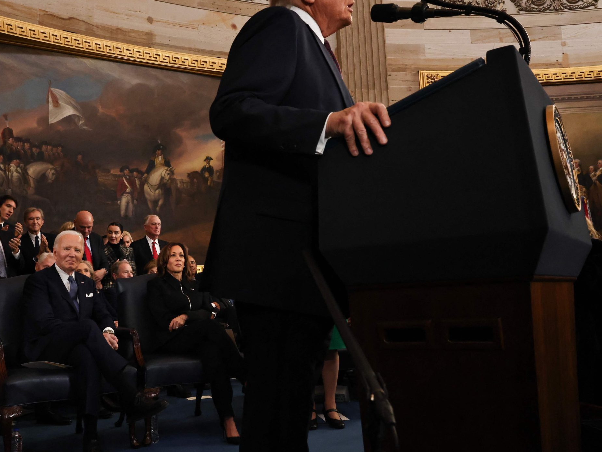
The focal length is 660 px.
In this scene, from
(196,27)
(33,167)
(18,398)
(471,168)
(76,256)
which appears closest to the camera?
(471,168)

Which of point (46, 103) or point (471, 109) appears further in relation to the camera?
point (46, 103)

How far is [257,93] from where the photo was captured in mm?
1246

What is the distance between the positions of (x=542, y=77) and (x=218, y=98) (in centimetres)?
1042

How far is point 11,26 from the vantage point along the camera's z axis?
769 centimetres

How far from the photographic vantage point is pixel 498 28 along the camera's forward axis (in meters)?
10.8

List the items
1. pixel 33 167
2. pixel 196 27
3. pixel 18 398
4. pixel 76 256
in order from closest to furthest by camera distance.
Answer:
1. pixel 18 398
2. pixel 76 256
3. pixel 33 167
4. pixel 196 27

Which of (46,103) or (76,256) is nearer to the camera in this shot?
(76,256)

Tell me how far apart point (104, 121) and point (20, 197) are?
1.51 meters

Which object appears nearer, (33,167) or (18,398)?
(18,398)

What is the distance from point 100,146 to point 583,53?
7.83m

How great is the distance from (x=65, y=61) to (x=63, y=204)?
1.85 metres

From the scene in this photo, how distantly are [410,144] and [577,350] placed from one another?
214 cm

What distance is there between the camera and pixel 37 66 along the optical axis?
801 cm

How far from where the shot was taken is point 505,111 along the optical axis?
0.98 metres

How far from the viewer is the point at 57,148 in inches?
317

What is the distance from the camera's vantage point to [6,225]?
6.72 metres

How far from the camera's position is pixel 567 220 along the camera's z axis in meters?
1.09

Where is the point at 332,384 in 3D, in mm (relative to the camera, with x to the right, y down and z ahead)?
(225, 1141, 4810)

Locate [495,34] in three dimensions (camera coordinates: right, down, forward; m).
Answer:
(3.18, -3.13, 10.80)

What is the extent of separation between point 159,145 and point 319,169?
8020 millimetres

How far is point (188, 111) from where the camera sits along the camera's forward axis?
9.15m

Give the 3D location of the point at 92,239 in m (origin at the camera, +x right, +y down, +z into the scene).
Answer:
(-2.29, 0.15, 7.16)
